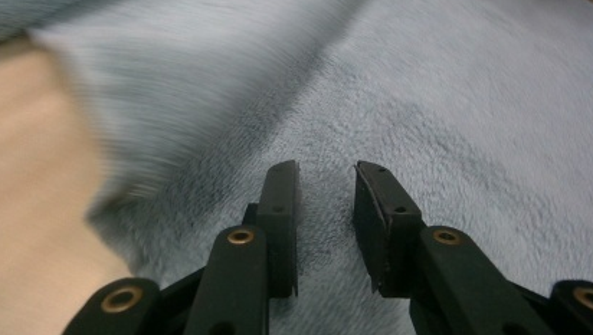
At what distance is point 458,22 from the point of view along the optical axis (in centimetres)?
22.5

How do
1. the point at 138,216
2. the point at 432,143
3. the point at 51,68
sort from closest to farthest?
1. the point at 138,216
2. the point at 51,68
3. the point at 432,143

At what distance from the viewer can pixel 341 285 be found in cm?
9.5

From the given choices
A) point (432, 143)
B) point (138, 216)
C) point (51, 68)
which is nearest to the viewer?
point (138, 216)

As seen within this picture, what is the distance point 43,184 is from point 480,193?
0.605ft

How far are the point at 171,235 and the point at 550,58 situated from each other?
274 millimetres

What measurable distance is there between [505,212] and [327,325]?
0.110 meters

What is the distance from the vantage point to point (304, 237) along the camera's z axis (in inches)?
4.05

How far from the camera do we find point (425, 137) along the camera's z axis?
16.4 cm

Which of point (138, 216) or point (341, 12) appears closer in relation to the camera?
point (138, 216)

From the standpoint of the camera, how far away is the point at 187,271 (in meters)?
0.088

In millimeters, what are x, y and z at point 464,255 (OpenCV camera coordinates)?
(36, 19, 66)

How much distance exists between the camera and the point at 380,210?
8.1cm

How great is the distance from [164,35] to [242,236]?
0.353 feet

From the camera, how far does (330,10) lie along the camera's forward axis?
0.627ft

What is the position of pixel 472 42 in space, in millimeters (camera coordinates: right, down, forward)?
(123, -88, 217)

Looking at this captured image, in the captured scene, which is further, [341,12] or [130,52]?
[341,12]

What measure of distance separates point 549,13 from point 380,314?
0.292m

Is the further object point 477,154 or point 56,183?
point 477,154

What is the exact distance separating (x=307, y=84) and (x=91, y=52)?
0.314ft

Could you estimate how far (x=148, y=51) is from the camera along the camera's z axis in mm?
126

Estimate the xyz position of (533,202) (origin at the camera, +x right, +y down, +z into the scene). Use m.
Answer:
(0.120, 0.018, 0.157)

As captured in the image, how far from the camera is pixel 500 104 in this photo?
191 mm
